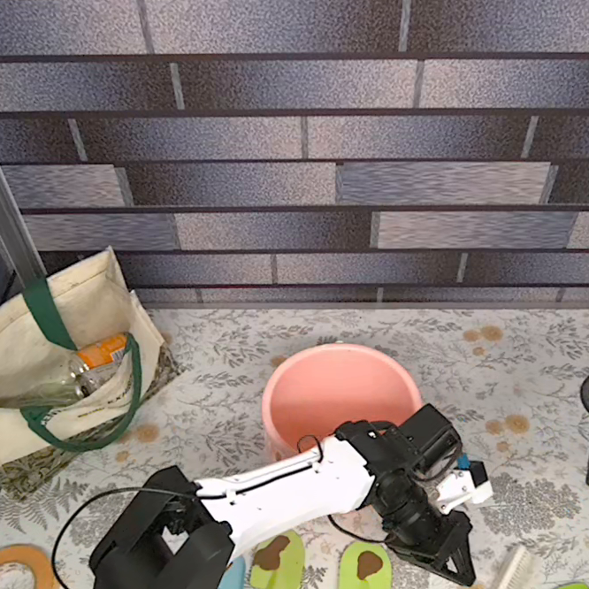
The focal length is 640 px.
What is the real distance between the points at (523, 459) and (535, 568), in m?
0.181
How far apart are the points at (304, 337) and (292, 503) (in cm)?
66.5
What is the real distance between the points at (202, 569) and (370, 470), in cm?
20.5
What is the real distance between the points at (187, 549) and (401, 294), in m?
0.861
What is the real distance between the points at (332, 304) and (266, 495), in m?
0.747
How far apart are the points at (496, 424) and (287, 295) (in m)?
0.475
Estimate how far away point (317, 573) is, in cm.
90.7
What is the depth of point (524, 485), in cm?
99.5
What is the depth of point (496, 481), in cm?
99.9
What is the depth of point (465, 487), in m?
0.788
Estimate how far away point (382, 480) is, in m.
0.638
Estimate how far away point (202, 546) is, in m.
0.481
